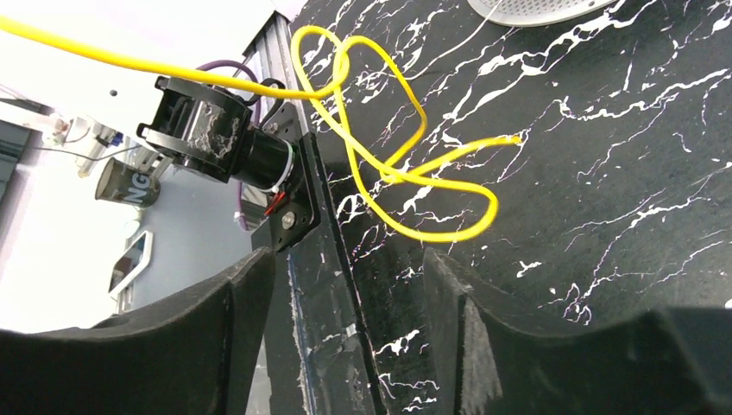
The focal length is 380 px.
In this image, the white perforated spool sits on the gripper's right.
The remaining forward travel before the fingers are even with the white perforated spool is 203 mm.
